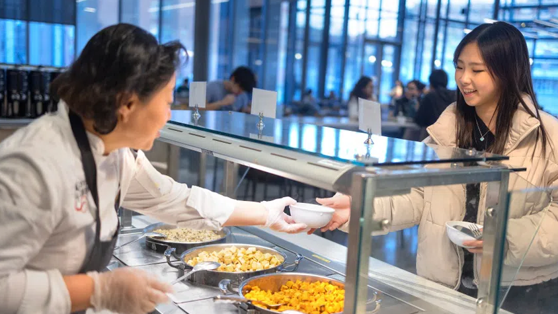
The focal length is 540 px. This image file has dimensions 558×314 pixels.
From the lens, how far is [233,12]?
38.4 feet

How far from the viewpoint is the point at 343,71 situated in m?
13.3

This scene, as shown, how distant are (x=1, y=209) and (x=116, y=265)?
86 centimetres

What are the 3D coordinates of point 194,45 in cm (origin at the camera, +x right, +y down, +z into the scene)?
(-120, -158, 768)

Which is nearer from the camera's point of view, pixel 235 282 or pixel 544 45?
pixel 235 282

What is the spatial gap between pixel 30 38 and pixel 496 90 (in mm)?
8608

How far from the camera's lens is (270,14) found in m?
12.1

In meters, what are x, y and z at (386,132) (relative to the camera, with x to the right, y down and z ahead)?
(1.36, -0.31, 6.78)

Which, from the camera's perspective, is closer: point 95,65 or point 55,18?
point 95,65

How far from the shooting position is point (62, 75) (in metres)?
1.08

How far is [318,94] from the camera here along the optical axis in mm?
13460

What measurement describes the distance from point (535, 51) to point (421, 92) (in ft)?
15.2

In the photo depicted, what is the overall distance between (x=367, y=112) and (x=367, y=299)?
443 millimetres

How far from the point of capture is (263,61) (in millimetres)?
12348

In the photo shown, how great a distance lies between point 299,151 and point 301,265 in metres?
0.65

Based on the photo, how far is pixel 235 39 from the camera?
11.9 m

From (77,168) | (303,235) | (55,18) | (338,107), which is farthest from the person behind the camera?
(338,107)

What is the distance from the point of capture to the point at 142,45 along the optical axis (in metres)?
1.03

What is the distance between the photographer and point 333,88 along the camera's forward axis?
13.5 meters

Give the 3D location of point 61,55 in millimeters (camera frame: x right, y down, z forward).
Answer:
(-3586, -1677, 8904)

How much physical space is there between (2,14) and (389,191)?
8140mm

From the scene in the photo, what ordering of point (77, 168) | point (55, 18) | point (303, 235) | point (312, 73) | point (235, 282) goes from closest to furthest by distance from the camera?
point (77, 168) < point (235, 282) < point (303, 235) < point (55, 18) < point (312, 73)
